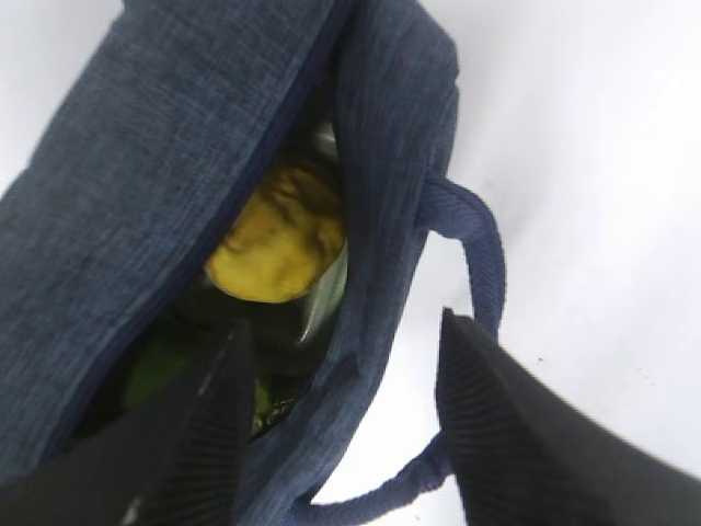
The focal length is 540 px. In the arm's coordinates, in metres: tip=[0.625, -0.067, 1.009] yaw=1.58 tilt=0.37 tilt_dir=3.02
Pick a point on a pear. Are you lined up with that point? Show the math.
Pear: at (279, 247)
Going straight down, the gripper lands at: (323, 264)
Offset right in the image: about -0.021 m
Offset up in the image: about 0.019 m
Image right, in the arm's axes = (cos(yaw), sin(yaw)) = (cos(1.58), sin(1.58)) = (-0.009, 1.000)
Image up, in the arm's axes = (-sin(yaw), cos(yaw)) = (-1.000, -0.009)
Move = offset right * image right + offset up * image up = -0.021 * (-0.009, 1.000) + 0.019 * (-1.000, -0.009) = (-0.019, -0.021) m
Target = tip + move = (0.625, -0.067) + (-0.019, -0.021) = (0.606, -0.088) m
Distance to move = sqrt((-0.019)^2 + (-0.021)^2) = 0.028 m
Lined up (within 0.02 m)? 0.028 >= 0.02, so no
